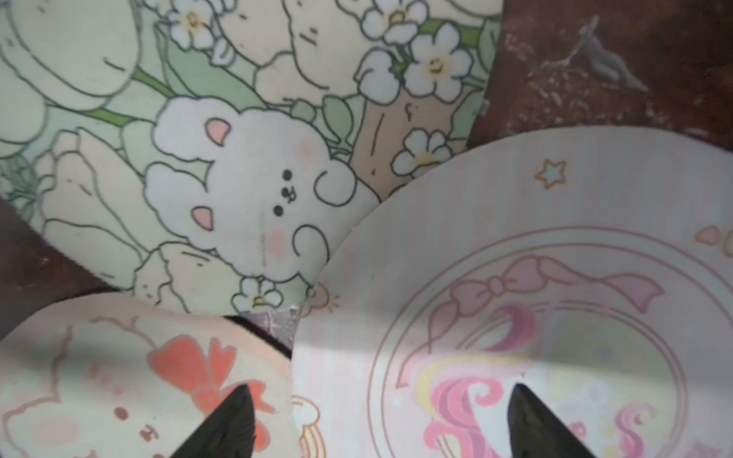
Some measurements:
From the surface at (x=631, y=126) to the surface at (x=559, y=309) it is 5.4 cm.
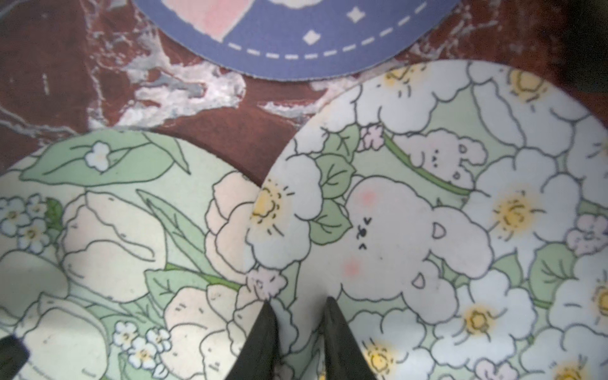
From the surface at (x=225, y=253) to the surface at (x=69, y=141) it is 8.3 cm.
